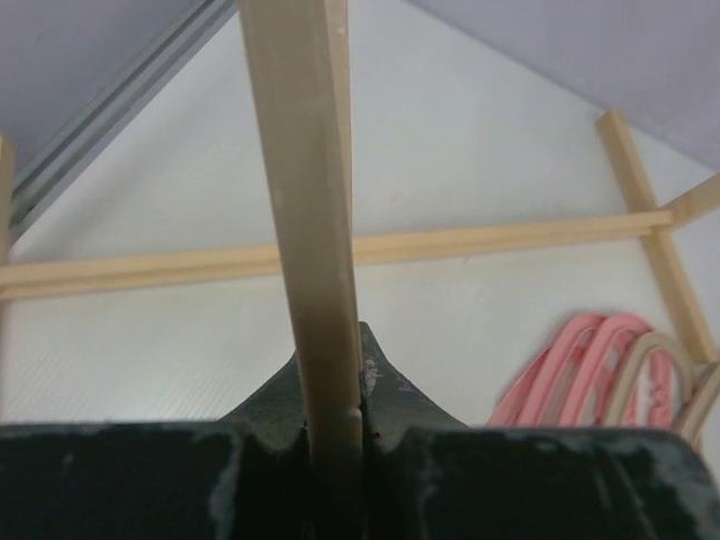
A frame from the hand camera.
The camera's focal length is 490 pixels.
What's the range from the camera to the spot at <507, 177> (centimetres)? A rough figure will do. 49 centimetres
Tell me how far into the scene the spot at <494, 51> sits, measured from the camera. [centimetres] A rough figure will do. 55 centimetres
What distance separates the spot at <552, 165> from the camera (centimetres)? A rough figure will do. 51 centimetres
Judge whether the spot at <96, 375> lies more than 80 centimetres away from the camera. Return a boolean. False
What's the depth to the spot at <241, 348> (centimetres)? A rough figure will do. 39 centimetres
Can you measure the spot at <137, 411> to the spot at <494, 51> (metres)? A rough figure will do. 0.51 metres
